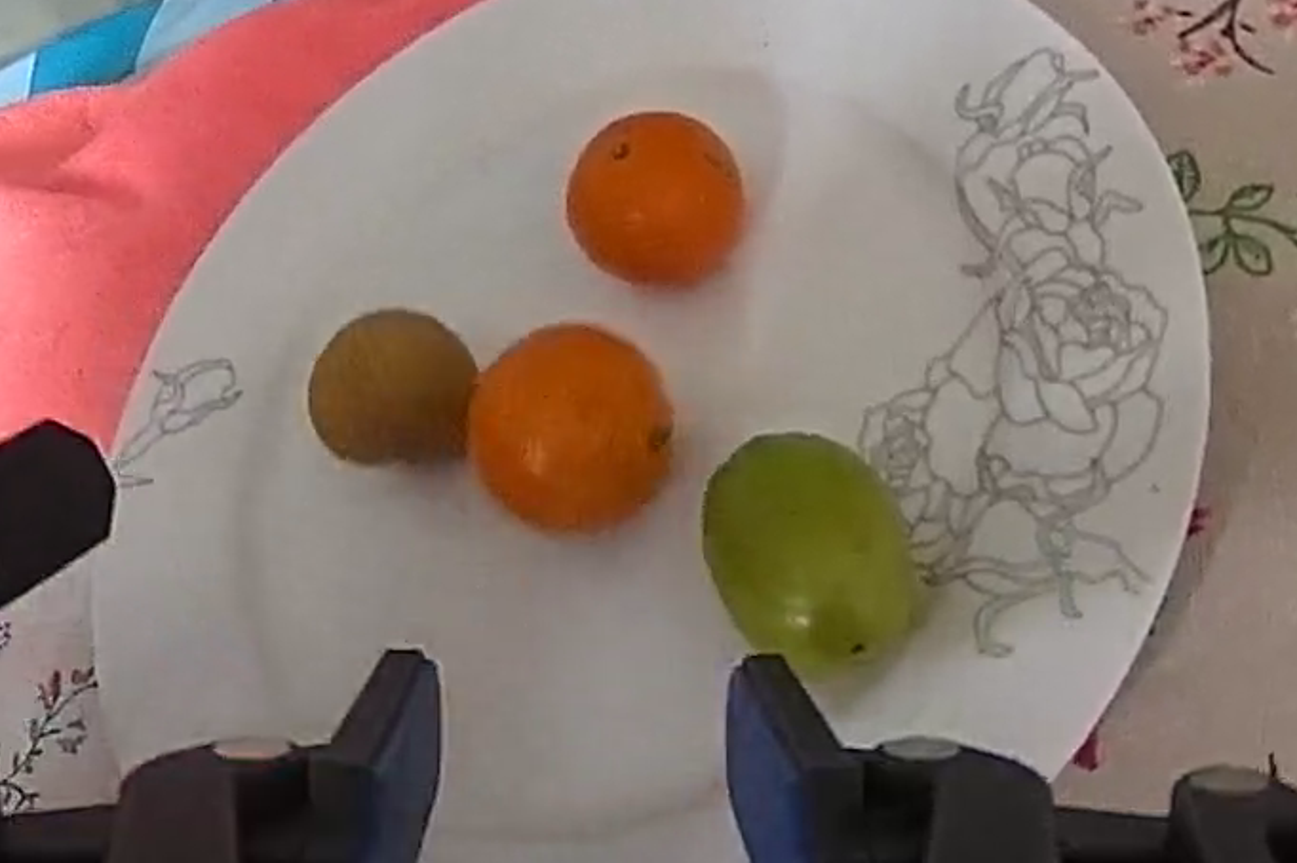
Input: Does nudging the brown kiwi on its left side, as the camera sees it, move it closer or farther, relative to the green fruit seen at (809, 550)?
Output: Closer.
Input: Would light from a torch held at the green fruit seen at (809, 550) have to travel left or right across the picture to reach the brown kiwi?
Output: Left.
